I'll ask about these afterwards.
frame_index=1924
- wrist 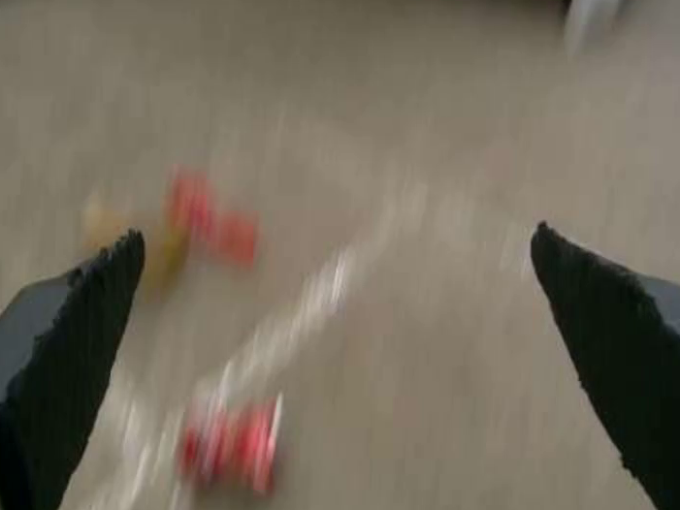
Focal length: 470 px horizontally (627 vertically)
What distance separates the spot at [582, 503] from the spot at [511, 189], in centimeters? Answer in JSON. {"answer_cm": 41.2}
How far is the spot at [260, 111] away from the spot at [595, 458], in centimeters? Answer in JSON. {"answer_cm": 72.9}
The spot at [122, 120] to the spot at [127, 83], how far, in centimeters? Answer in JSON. {"answer_cm": 12.2}
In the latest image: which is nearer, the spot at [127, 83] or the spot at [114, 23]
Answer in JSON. {"answer": "spot at [127, 83]"}
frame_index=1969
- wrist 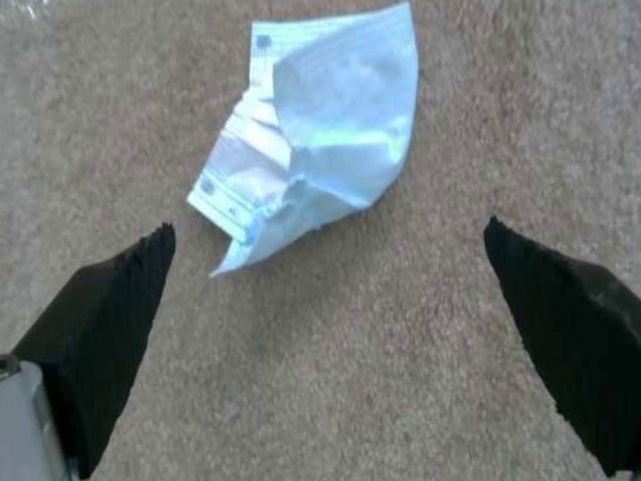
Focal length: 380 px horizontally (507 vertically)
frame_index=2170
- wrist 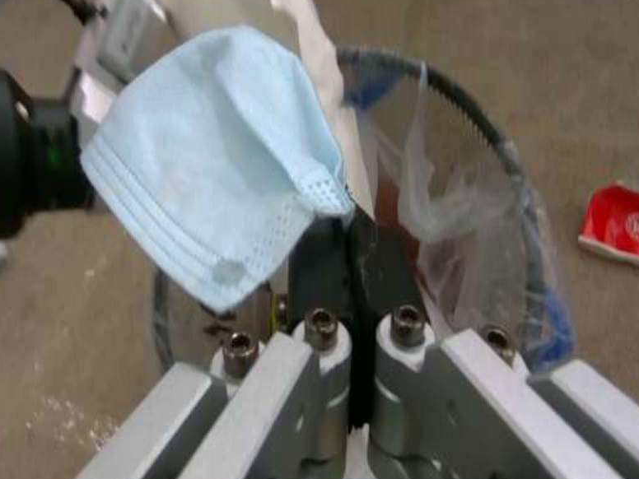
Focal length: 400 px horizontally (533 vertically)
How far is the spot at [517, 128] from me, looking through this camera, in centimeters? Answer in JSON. {"answer_cm": 89.1}
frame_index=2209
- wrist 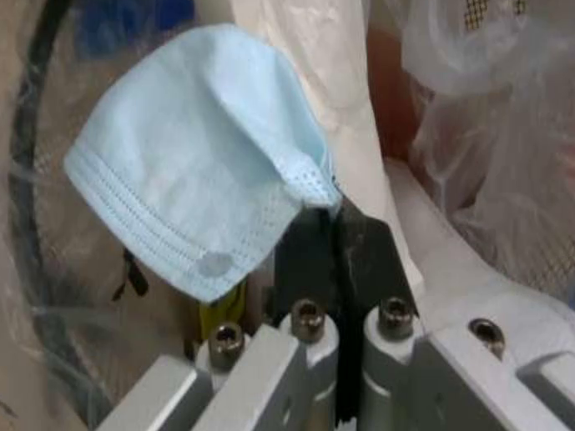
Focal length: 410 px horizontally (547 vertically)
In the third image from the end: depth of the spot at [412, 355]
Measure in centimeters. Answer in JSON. {"answer_cm": 20.5}
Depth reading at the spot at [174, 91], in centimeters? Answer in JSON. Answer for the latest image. {"answer_cm": 12.4}
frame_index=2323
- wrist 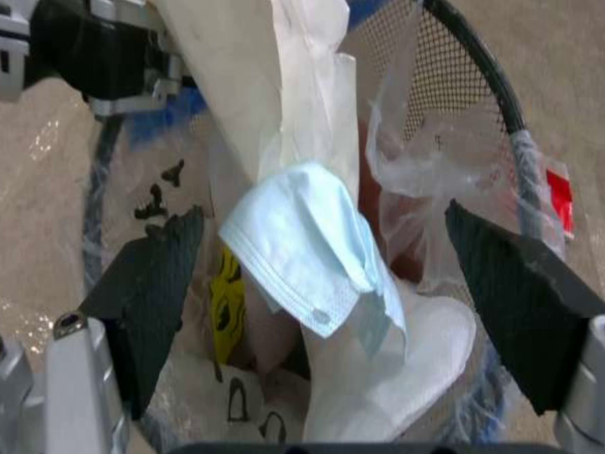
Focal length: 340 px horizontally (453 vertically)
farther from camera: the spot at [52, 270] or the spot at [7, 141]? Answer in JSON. {"answer": "spot at [7, 141]"}
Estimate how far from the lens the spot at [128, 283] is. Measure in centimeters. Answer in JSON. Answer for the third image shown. {"answer_cm": 74.0}
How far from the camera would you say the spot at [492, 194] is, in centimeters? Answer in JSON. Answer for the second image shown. {"answer_cm": 21.0}
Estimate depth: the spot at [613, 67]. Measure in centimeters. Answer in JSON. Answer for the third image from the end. {"answer_cm": 96.8}
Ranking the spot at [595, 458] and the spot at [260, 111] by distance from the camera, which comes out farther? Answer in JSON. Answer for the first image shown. {"answer": "spot at [260, 111]"}
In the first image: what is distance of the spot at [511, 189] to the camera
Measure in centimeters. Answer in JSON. {"answer_cm": 82.0}
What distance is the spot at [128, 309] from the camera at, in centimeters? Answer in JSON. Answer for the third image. {"answer_cm": 70.5}
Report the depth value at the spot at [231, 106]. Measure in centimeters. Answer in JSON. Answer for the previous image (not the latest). {"answer_cm": 11.9}
